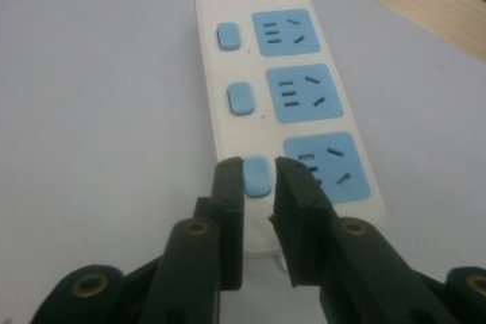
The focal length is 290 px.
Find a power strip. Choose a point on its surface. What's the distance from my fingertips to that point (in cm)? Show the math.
Where the fingertips would meet: at (256, 184), depth ≈ 11.2 cm
Power strip: at (282, 116), depth ≈ 14.7 cm
Forward = object depth - fingertip depth = 14.7 - 11.2 = 3.5 cm
Right of the fingertips ≈ 1.6 cm
Down from the fingertips ≈ -3.1 cm
Distance = sqrt(forward^2 + right^2 + down^2) = sqrt(3.5^2 + 1.6^2 + (-3.1)^2) = 4.9 cm
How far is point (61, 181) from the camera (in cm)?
15.9
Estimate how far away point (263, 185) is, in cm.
13.2
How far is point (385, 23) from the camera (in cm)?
21.7
